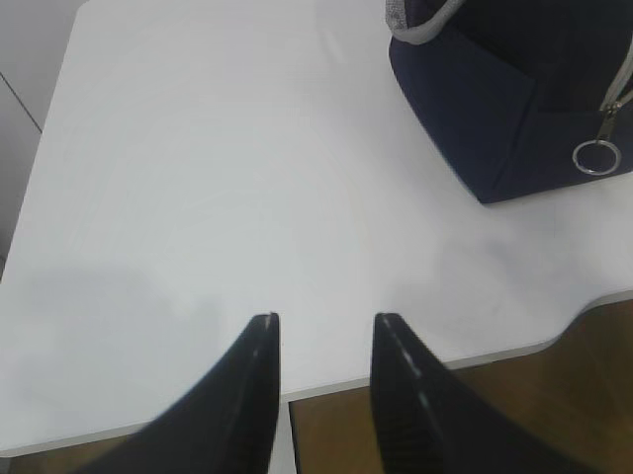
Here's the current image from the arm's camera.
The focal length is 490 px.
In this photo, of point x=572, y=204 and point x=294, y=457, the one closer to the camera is point x=294, y=457.
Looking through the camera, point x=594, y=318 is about 359 mm away.
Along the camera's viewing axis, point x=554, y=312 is 353 mm out.
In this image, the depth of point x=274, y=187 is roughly 449 mm.
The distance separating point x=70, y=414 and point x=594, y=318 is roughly 382 mm.
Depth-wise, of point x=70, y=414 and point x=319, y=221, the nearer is point x=70, y=414.
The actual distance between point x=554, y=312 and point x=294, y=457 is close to 208 mm.
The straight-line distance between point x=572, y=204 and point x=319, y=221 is 205 mm.
